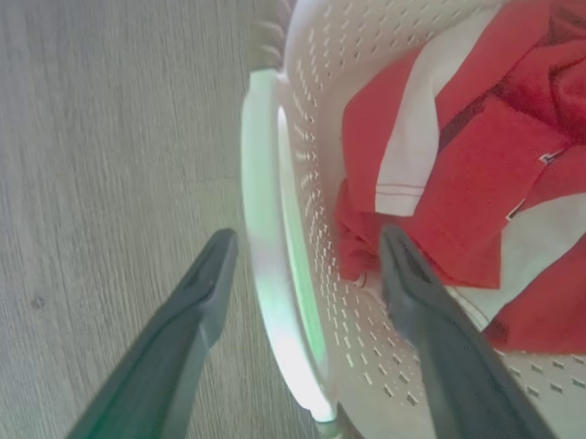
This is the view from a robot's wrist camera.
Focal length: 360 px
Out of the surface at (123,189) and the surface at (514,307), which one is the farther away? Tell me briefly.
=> The surface at (123,189) is further.
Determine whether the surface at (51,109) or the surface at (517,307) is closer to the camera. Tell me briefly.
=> The surface at (517,307) is nearer the lens.
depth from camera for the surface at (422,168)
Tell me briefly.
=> About 7.7 inches from the camera.
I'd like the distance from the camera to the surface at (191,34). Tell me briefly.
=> Around 9.6 inches.
